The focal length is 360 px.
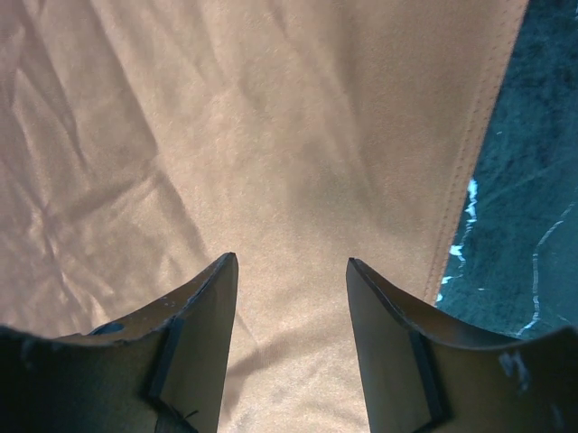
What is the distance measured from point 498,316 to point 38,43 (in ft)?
0.882

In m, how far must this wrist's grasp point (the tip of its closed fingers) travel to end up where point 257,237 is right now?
0.045

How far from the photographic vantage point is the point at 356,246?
17.6cm

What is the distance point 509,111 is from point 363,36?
0.064 meters

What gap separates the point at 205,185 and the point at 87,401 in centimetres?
14.3

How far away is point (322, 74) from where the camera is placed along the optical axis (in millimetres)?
149

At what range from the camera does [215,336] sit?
113mm

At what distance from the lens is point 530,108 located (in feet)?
0.438

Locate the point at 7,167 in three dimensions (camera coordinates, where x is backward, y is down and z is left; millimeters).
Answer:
(-220, -33, 179)

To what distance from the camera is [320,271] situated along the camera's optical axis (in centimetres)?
18.8

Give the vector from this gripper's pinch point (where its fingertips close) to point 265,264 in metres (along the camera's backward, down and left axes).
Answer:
(-0.046, 0.005, 0.013)

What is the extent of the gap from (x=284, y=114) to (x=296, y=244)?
0.215 ft

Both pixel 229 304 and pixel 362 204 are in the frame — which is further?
pixel 362 204

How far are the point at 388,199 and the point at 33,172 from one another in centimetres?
21.1

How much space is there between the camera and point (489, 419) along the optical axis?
0.048 meters

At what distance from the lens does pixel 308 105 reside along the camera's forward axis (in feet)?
0.511

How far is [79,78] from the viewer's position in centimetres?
18.1

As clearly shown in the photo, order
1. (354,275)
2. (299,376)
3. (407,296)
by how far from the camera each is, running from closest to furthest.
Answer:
(407,296), (354,275), (299,376)

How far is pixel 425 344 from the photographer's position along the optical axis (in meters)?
0.062

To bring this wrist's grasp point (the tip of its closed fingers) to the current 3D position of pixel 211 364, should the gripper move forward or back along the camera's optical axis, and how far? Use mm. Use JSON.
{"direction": "back", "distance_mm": 40}

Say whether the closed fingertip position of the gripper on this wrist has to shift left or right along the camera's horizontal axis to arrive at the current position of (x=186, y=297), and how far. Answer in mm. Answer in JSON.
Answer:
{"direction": "left", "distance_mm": 28}

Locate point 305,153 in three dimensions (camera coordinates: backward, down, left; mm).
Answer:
(-164, -31, -6)

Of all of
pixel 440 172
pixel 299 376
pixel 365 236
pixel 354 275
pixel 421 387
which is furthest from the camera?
pixel 299 376

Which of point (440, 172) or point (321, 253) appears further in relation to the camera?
point (321, 253)

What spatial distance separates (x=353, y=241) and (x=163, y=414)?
0.122m

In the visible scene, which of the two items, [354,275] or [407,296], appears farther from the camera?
[354,275]

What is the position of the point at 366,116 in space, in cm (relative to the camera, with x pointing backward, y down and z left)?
(-15.1, -4.4, -3.1)
